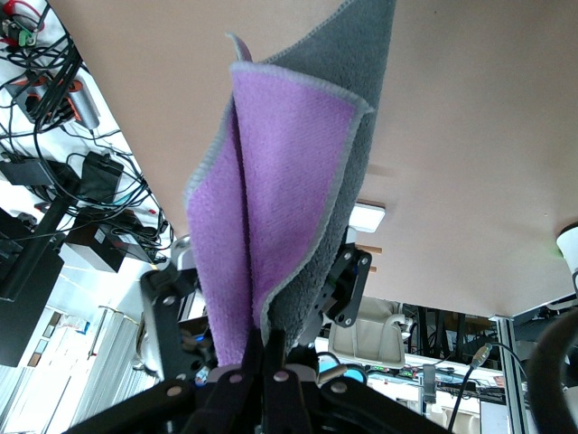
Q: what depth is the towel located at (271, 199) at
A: 156mm
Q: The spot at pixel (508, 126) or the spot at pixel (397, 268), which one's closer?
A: the spot at pixel (508, 126)
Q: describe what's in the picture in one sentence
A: A black gripper holds a purple and grey cloth in front of a plain tan surface, with tangled black cables and equipment on the left and a cluttered room in the background.
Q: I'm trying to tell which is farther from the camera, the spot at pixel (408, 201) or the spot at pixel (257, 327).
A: the spot at pixel (408, 201)
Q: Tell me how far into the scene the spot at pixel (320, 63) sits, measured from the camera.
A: 162mm
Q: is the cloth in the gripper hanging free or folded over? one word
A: folded
